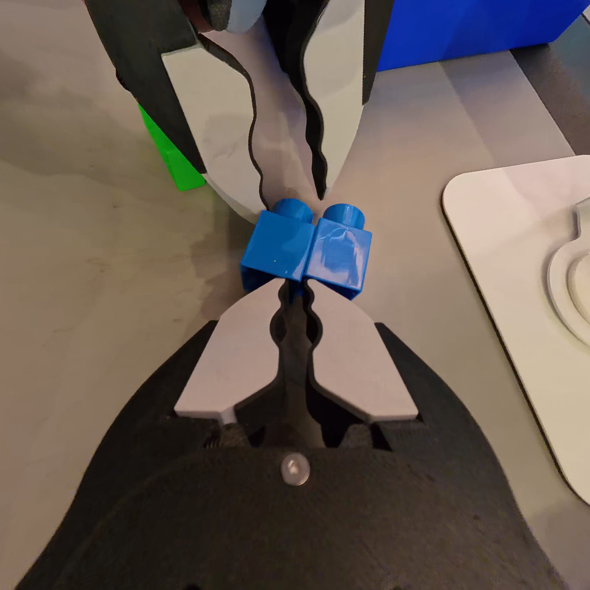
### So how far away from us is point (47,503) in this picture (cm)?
Approx. 11.8 centimetres

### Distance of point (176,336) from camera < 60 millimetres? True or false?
False

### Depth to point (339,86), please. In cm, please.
Approx. 10.5 centimetres

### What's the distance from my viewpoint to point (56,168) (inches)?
Approx. 6.6 inches

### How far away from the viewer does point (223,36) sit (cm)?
Approx. 21.6 centimetres

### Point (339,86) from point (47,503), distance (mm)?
Approx. 233 millimetres

